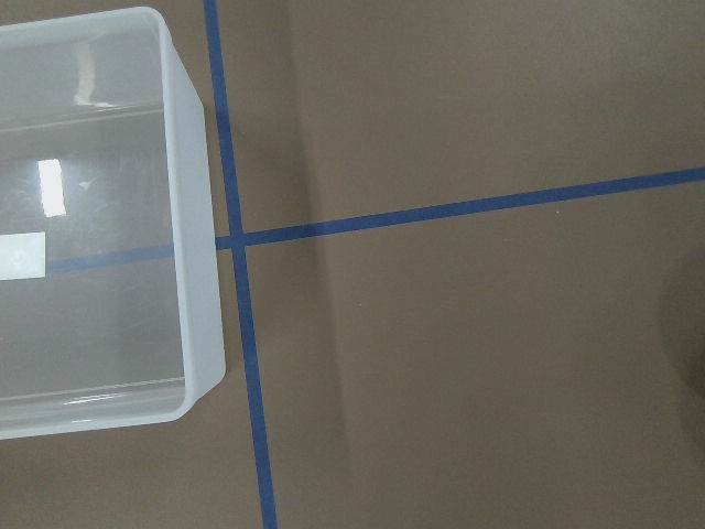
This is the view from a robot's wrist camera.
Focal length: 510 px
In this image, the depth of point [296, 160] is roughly 394 mm.
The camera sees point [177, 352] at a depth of 379 mm.
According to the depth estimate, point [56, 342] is 381 mm from the camera.
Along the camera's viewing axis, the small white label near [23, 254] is 385 mm out.
